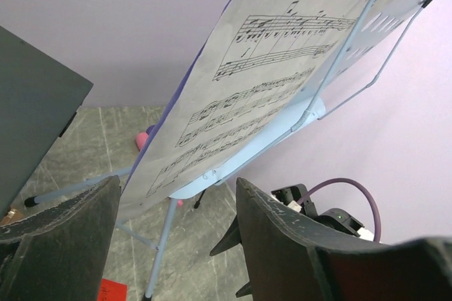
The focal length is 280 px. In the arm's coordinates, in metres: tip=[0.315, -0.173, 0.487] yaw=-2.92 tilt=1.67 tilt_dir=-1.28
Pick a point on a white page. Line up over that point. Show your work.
White page: at (277, 34)
Going straight down, the gripper lands at: (80, 276)
Gap right in the picture ≈ 0.000 m
Gap up in the picture ≈ 0.029 m
Picture right, in the arm's axes = (cos(yaw), sin(yaw)) = (cos(-2.92), sin(-2.92)) = (-0.976, -0.220)
Picture up, in the arm's axes = (-sin(yaw), cos(yaw)) = (0.220, -0.976)
Move = gap right × picture right + gap up × picture up = 0.000 × (-0.976, -0.220) + 0.029 × (0.220, -0.976) = (0.006, -0.028) m
Goal = tip + move = (0.315, -0.173) + (0.006, -0.028) = (0.321, -0.201) m
Length of the move = √(0.006² + (-0.028)²) = 0.029 m
Lined up before moving (within 0.02 m)? 0.029 ≥ 0.02, so no
